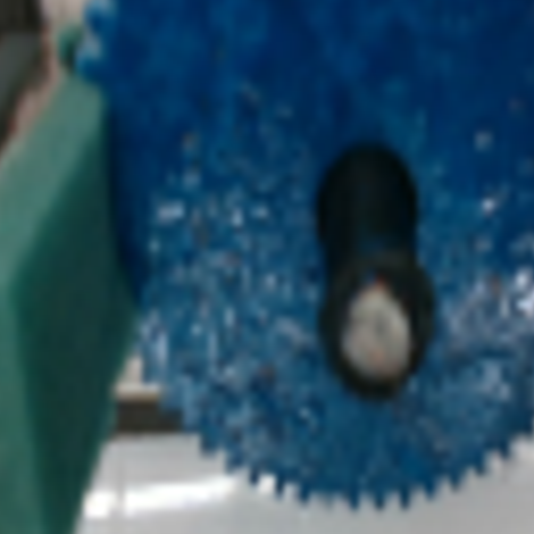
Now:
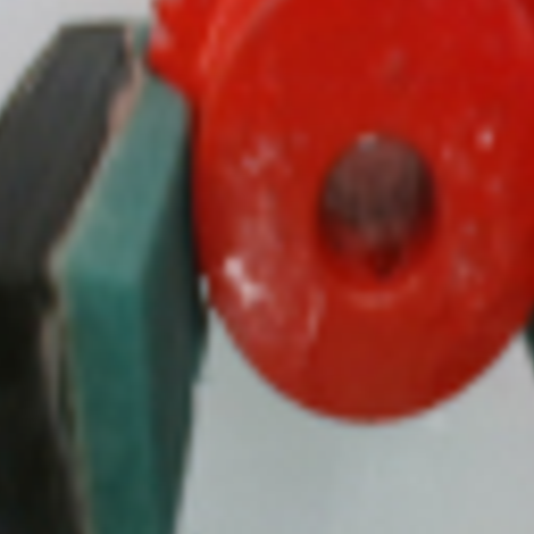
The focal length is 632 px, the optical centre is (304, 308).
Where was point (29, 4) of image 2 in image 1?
out of view
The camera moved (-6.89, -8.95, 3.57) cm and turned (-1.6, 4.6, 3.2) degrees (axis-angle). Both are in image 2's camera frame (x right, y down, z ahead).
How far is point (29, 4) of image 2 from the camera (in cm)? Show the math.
In image 1: out of view, so can't triangulate
Depth by eye ~ 24.1 cm
